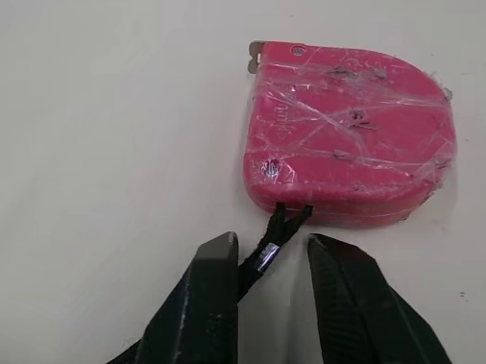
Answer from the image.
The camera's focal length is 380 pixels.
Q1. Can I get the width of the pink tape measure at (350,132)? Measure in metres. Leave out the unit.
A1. 0.057

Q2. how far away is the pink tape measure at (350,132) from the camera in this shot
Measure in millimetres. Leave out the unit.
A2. 102

